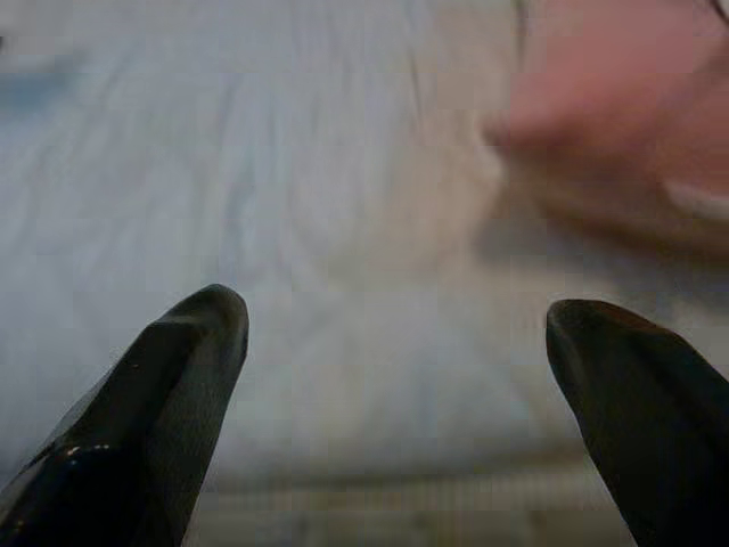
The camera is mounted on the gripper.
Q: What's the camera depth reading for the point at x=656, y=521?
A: About 6.8 centimetres.
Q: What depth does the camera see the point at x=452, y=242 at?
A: About 25.4 centimetres.
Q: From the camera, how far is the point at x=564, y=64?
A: About 19.2 centimetres.
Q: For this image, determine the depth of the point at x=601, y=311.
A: About 8.9 centimetres.
